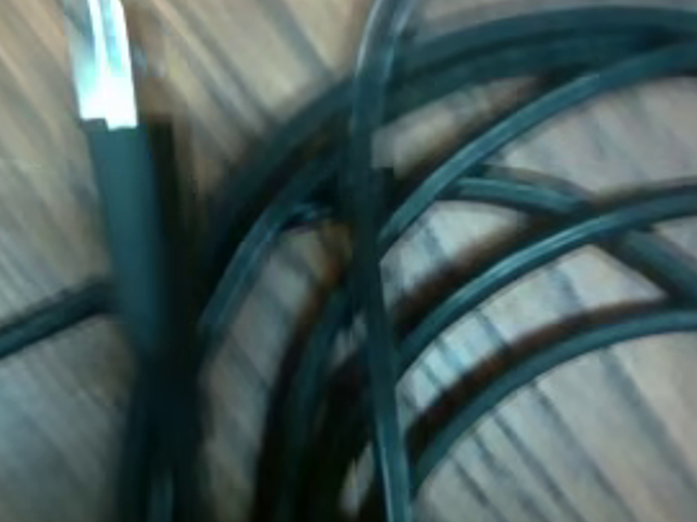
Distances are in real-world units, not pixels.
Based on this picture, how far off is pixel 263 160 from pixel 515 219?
0.034m

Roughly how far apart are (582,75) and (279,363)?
2.17 inches

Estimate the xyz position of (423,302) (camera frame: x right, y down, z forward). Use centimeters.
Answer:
(0.9, 0.5, 11.4)

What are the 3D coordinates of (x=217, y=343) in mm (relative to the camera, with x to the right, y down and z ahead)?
(-17, 11, 108)

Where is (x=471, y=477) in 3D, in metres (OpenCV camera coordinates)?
(0.016, 0.028, 0.114)

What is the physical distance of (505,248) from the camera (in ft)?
0.380

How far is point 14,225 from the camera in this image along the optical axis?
0.345ft

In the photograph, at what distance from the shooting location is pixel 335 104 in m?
0.113

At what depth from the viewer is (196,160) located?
0.359ft

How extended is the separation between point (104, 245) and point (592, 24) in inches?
2.79

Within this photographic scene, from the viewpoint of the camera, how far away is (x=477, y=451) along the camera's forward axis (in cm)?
11.4

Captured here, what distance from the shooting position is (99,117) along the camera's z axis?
0.105 metres

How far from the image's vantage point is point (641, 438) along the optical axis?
11.8 cm

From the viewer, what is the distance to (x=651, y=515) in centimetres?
11.8

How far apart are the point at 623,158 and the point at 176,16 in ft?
0.203

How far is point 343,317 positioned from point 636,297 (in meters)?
0.039

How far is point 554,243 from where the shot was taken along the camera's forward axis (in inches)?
4.60

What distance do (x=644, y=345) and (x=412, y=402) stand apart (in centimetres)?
3.1
